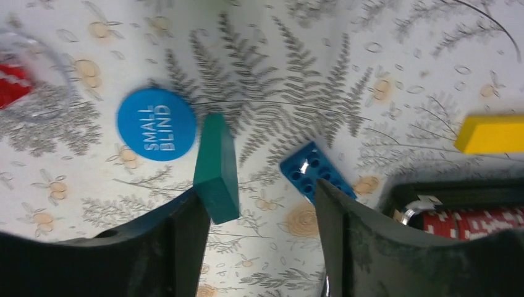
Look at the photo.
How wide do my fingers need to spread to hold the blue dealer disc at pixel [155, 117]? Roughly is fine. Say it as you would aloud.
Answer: Forty-nine millimetres
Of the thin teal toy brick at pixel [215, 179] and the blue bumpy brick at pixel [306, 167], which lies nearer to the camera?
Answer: The thin teal toy brick
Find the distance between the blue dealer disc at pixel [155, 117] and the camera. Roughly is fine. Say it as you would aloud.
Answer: One hundred sixty-eight millimetres
